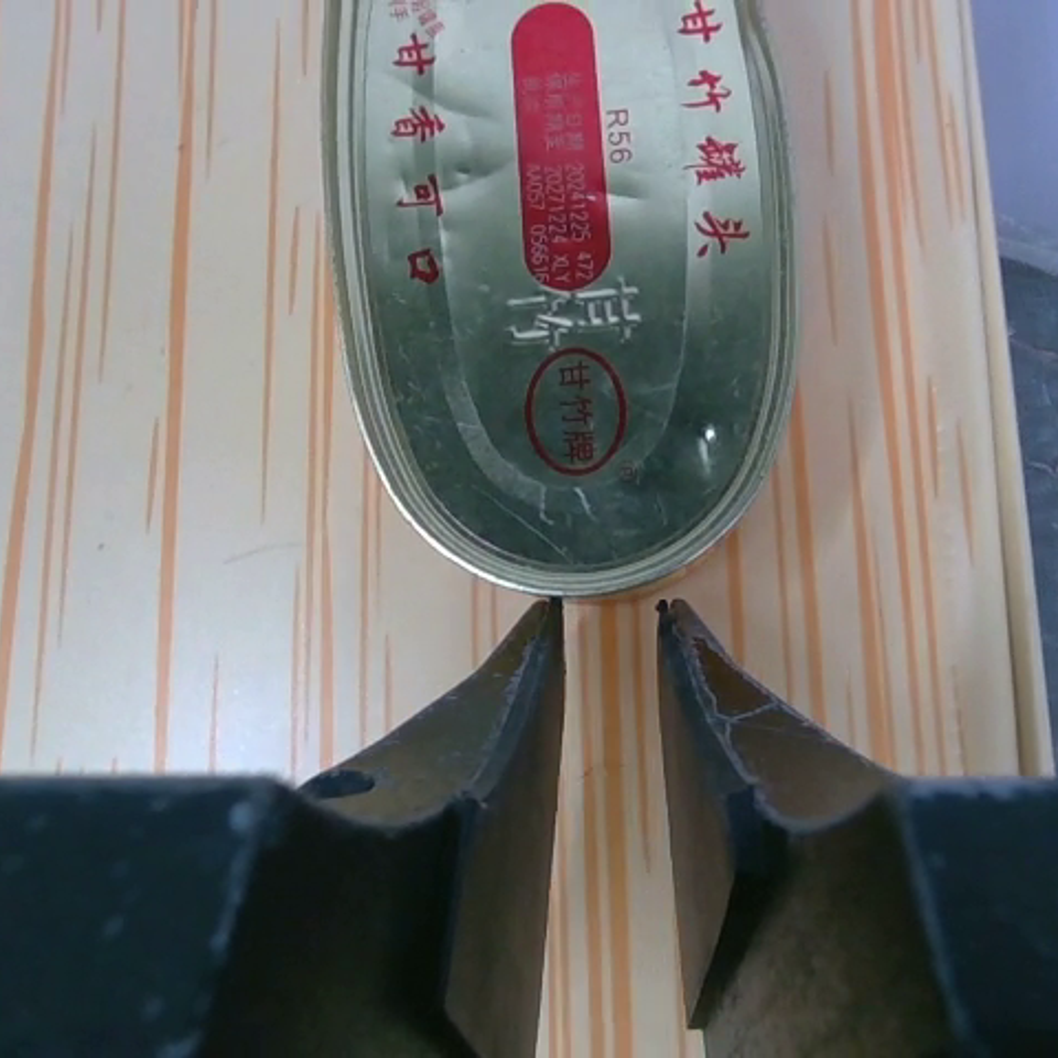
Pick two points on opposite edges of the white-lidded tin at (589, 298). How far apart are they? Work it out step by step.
Physical size ~ 6.7 cm
Edge pixels: (338, 298), (792, 298)
Size in the image = 792 - 338 = 454 px
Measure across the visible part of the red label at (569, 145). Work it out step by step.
Physical size ~ 1.2 cm
Edge pixels: (518, 150), (602, 143)
Size in the image = sqrt((602 - 518)**2 + (150 - 143)**2) = 84 px
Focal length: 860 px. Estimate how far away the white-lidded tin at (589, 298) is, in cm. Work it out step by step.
Distance from the camera = focal length * physical size / size in the image = 860 * 6.7 / 454 = 12.7 cm
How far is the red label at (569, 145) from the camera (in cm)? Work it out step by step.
Distance from the camera = focal length * physical size / size in the image = 860 * 1.2 / 84 = 12.3 cm
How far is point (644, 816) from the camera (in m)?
0.16
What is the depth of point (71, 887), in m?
0.03
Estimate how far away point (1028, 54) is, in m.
0.37
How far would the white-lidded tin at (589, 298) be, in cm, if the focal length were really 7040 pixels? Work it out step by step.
Distance from the camera = focal length * physical size / size in the image = 7040 * 6.7 / 454 = 103.9 cm
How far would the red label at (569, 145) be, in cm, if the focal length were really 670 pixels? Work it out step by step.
Distance from the camera = focal length * physical size / size in the image = 670 * 1.2 / 84 = 9.6 cm
